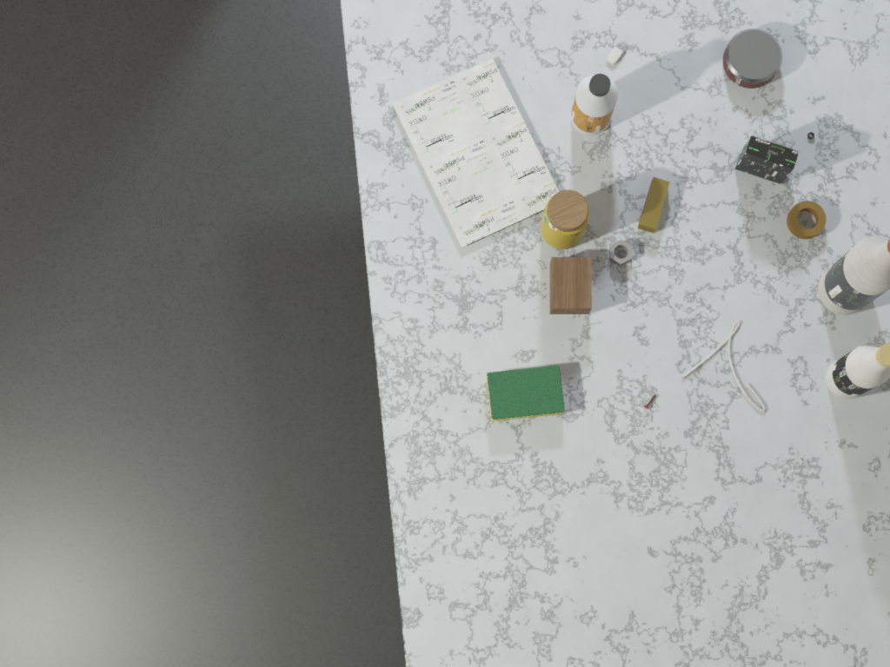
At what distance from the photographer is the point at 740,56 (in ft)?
7.669

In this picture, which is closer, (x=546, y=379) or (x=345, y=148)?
(x=546, y=379)

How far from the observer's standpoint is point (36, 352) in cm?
300.1

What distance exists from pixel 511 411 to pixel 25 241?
123.4cm

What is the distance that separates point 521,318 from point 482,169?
9.06 inches

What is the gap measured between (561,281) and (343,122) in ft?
3.131

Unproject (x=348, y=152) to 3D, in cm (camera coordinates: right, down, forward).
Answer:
(-18.8, -35.5, 306.8)

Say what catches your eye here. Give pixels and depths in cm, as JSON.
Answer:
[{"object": "bottle", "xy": [594, 104], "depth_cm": 223.6}]

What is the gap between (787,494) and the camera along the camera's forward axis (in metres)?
2.262

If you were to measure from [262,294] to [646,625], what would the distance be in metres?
1.127

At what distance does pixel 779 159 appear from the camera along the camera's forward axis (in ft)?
7.401

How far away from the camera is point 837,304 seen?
226.2 cm

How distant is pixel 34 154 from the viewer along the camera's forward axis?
3.068 metres

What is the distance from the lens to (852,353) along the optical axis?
2157mm

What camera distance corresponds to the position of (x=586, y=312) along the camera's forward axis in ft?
7.511

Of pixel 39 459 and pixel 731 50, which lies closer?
pixel 731 50

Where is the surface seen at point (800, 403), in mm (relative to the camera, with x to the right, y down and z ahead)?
(518, 102, 2284)
